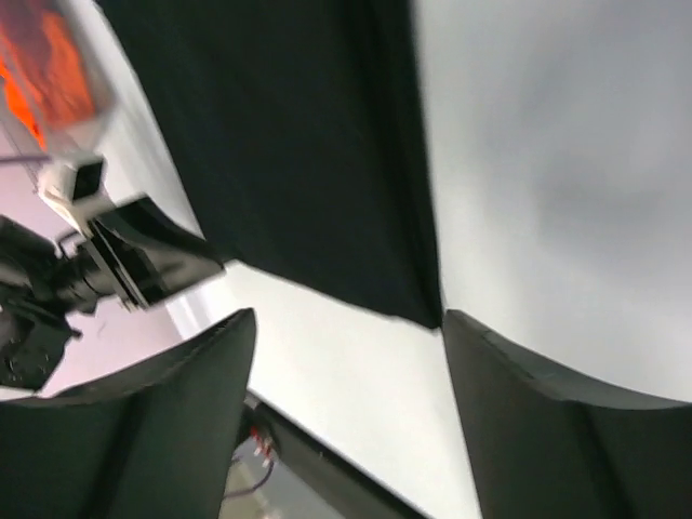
Can you tell how much farther the camera is from the surface at 279,175 than from the surface at 608,176?
13.9 cm
From the camera, how far is the surface at 316,20?
20.3 cm
Next, the distance between the surface at 152,66 and the surface at 47,50.
23.0 cm
From where this photo was taken, how far away is the surface at 47,50?
47.1 cm
Out of the surface at 152,66 and the surface at 426,51, which one is the farther away?
the surface at 152,66
